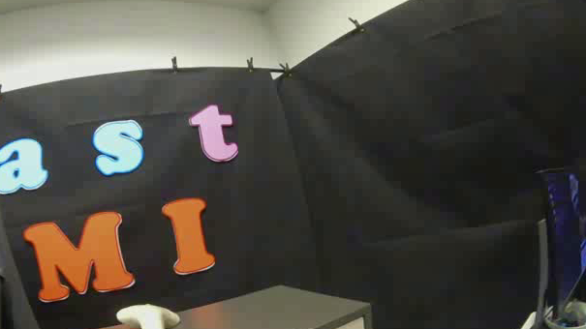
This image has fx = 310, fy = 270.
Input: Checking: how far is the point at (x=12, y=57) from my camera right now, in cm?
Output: Around 104.7 centimeters.
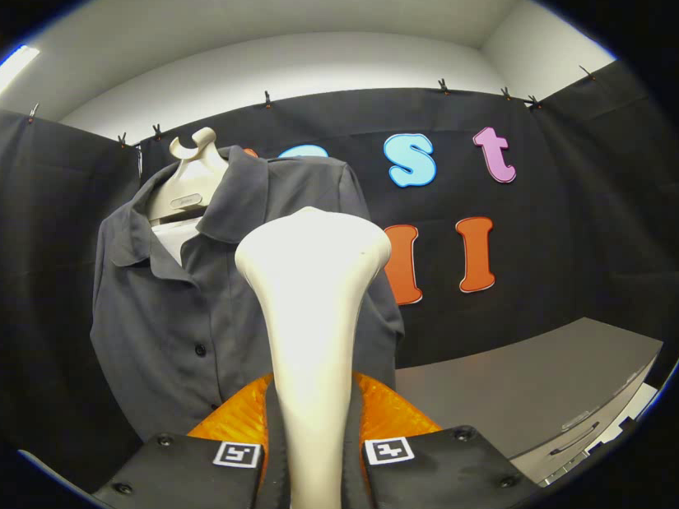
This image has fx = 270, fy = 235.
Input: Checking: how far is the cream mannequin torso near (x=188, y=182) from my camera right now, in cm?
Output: Around 30.5 centimeters.
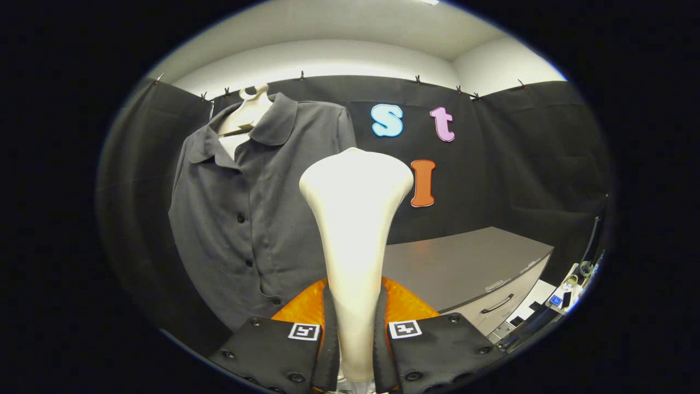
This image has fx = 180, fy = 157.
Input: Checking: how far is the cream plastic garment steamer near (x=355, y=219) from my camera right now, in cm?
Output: Around 12.3 centimeters.
